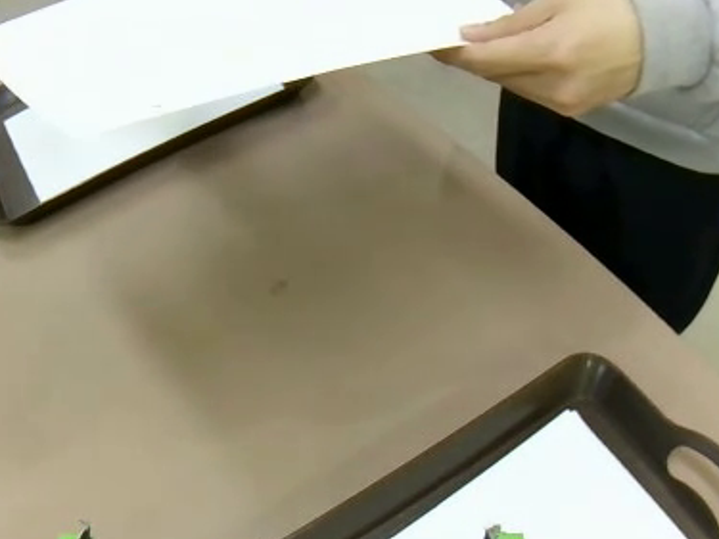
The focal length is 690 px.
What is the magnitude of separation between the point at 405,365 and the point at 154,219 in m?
0.290

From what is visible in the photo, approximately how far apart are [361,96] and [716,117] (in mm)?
376

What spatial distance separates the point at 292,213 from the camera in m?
0.640

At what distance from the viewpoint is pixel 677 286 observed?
2.540 feet

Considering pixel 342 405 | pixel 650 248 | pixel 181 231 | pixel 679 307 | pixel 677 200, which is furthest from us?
pixel 679 307

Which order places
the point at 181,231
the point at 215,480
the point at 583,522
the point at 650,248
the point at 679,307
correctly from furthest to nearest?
the point at 679,307 → the point at 650,248 → the point at 181,231 → the point at 215,480 → the point at 583,522

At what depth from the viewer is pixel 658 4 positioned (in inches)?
15.04

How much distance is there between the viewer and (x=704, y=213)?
0.686 metres

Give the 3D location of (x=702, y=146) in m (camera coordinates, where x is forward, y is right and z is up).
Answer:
(0.605, 0.330, 0.123)

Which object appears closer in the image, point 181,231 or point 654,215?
point 181,231

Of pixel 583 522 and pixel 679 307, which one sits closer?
pixel 583 522

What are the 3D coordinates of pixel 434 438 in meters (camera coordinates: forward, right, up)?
(0.484, 0.055, -0.120)

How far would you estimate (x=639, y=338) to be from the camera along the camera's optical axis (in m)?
0.529

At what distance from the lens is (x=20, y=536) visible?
443 millimetres

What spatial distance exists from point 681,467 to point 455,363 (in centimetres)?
18.9

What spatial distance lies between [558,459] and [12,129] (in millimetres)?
719

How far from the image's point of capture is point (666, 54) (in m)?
0.389

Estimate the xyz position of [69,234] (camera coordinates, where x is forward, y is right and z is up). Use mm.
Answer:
(646, -286, 39)

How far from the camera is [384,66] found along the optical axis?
2.353 metres

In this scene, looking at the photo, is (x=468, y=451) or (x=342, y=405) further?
(x=342, y=405)

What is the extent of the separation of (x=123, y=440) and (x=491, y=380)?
0.933ft

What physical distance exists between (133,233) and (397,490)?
0.363 m

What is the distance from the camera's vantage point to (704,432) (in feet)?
1.541
